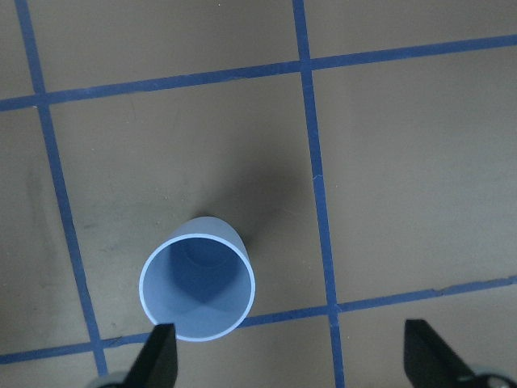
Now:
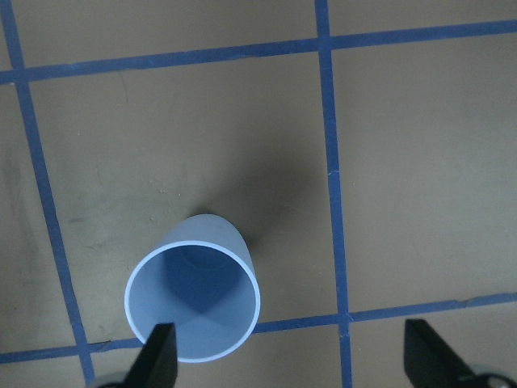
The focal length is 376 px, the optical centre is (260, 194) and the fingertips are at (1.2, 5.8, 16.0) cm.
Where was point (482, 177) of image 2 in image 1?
[450, 177]
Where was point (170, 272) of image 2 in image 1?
[176, 268]
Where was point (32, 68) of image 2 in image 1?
[52, 93]
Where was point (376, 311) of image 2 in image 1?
[361, 302]
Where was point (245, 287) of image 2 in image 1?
[242, 279]
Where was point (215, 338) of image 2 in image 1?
[216, 321]
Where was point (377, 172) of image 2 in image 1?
[356, 176]
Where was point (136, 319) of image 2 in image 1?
[149, 306]
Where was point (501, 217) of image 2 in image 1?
[469, 213]
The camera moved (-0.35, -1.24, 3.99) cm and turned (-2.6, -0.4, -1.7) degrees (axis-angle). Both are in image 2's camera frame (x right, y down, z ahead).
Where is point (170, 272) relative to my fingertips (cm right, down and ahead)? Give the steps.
Same point in image 1: (176, 268)
Lens distortion: small
Corrected for the turn = (176, 268) rotated by (2.6, 0.4, 1.7) degrees = (178, 248)
Shift in y = 248 - 272 = -24 px
Pixels from centre = 248 - 194 = 54 px
Depth = (focal length × move down - pixels from centre × move ahead) / shift = (376 × (-1.24) - 54 × 3.99) / (-24) = (-466.24 - 215.46) / (-24) = -681.7 / (-24) = 28.4 cm
Right of the camera = (x - centre x) × depth / focal length = (170 - 260) × 28.4 / 376 = -6.8 cm
Down from the camera = (y - centre y) × depth / focal length = (272 - 194) × 28.4 / 376 = 5.9 cm
From the fingertips = (right, down, depth) - fingertips = (-6.8, 5.9, 28.4) - (1.2, 5.8, 16.0) = (-8.0, 0.1, 12.4) cm
Would the fingertips close on that exact spot? no
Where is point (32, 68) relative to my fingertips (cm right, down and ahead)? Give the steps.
Same point in image 1: (52, 93)
Lens distortion: small
Corrected for the turn = (52, 93) rotated by (2.6, 0.4, 1.7) degrees = (56, 69)
Shift in x = 56 - 32 = 24 px
Pixels from centre = 56 - 260 = -204 px
Depth = (focal length × move right - pixels from centre × move ahead) / shift = (376 × (-0.35) - (-204) × 3.99) / 24 = (-131.6 - (-813.96)) / 24 = 682.36 / 24 = 28.4 cm
Right of the camera = (x - centre x) × depth / focal length = (32 - 260) × 28.4 / 376 = -17.2 cm
Down from the camera = (y - centre y) × depth / focal length = (68 - 194) × 28.4 / 376 = -9.5 cm
From the fingertips = (right, down, depth) - fingertips = (-17.2, -9.5, 28.4) - (1.2, 5.8, 16.0) = (-18.4, -15.3, 12.4) cm
Would the fingertips close on that exact spot? no
